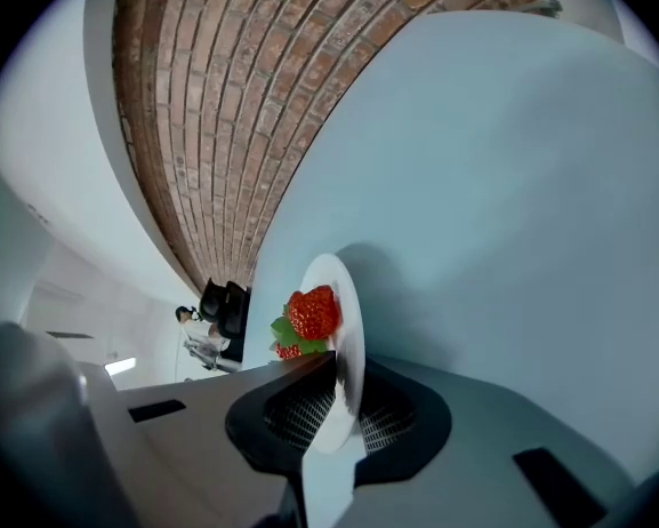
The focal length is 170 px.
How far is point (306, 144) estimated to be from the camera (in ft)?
1.530

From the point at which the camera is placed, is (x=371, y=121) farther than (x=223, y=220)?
No

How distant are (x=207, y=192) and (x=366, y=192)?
789 mm

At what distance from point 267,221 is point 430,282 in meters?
0.862

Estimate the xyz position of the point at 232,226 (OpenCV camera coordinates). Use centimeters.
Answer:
(-54.0, -20.6, 88.1)

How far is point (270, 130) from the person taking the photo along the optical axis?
42.2 cm

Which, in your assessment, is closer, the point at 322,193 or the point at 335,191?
the point at 335,191

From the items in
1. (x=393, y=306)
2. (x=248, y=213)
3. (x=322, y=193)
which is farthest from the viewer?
(x=248, y=213)

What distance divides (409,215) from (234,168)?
673 millimetres

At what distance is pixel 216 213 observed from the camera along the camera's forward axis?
0.772 metres

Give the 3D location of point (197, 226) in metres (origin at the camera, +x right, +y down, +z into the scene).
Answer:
(-0.784, -0.219, 0.873)

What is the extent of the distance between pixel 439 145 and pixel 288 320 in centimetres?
17.2

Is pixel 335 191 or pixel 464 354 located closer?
pixel 464 354

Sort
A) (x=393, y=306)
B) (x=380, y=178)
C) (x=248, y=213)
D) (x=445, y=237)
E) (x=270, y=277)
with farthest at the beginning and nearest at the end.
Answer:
(x=248, y=213)
(x=270, y=277)
(x=380, y=178)
(x=393, y=306)
(x=445, y=237)

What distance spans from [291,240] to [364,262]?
249 millimetres

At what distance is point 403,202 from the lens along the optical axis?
0.364 ft

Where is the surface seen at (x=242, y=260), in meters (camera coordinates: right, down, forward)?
(-0.683, -0.032, 1.281)

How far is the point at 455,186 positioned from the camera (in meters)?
0.078

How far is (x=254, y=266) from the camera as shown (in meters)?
1.396

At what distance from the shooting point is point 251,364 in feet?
1.704

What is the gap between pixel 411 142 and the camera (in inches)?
4.44

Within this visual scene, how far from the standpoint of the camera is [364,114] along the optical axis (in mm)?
200

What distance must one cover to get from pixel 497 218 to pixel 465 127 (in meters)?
0.069
